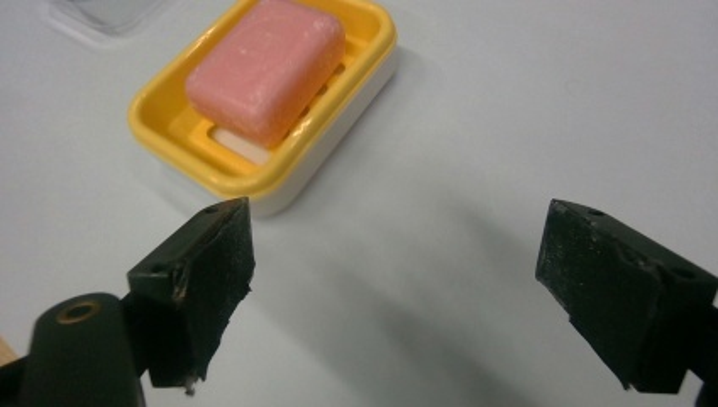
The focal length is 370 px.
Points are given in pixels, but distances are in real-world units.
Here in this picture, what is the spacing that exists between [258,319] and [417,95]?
0.483 ft

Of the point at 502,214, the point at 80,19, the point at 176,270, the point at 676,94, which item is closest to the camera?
the point at 176,270

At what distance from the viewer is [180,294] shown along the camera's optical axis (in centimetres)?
6.5

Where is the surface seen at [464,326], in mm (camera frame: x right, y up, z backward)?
(46, -52, -157)

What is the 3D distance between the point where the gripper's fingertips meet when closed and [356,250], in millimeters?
65

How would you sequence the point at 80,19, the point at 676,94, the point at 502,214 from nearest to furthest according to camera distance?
the point at 502,214, the point at 676,94, the point at 80,19

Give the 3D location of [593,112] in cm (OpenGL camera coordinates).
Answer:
(12.7, 4.9, -19.7)

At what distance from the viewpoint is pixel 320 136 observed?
0.171 meters

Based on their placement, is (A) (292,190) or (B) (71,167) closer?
(A) (292,190)

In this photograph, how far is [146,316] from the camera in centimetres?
6.5

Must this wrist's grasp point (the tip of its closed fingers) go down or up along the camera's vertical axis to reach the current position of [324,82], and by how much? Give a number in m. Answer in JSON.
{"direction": "up", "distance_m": 0.072}

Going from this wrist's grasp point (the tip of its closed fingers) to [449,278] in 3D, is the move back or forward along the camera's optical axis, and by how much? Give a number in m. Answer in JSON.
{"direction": "forward", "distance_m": 0.053}

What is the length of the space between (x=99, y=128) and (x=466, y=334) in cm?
23.9

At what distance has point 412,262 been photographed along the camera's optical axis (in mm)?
171

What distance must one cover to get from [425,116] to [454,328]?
0.372ft

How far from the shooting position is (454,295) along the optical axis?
16.2cm

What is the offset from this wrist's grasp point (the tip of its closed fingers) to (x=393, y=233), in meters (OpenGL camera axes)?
(0.008, -0.006, -0.065)

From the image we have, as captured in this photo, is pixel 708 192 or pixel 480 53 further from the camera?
pixel 480 53

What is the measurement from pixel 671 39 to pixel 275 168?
239 mm

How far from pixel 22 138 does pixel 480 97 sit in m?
0.277

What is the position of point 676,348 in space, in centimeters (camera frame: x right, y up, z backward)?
(5.7, -2.6, -6.6)

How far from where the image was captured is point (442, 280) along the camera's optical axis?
0.544ft

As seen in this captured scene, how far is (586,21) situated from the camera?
22.5 centimetres

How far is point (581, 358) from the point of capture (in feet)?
0.483

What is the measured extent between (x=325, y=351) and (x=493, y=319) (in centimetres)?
7.3

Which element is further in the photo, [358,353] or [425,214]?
[425,214]

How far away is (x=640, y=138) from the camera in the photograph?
187 mm
